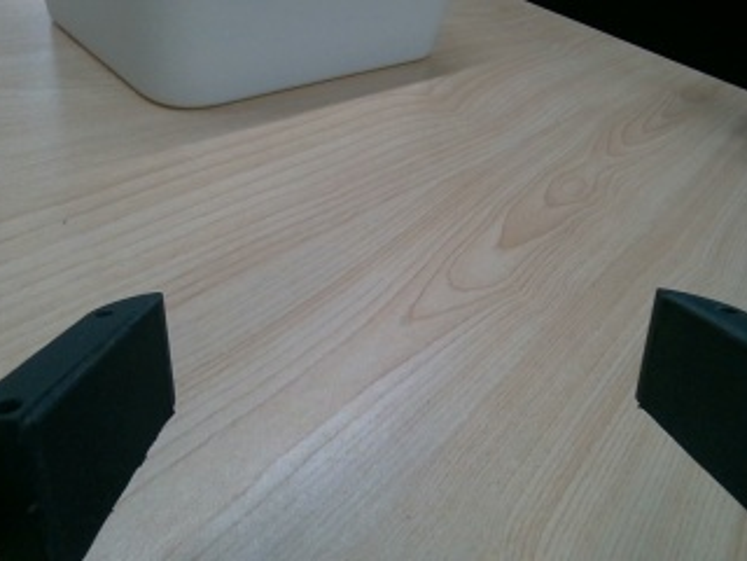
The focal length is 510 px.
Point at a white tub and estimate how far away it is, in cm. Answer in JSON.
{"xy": [204, 52], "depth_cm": 25.5}
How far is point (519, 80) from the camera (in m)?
0.403
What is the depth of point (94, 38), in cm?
28.4
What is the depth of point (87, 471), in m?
0.067
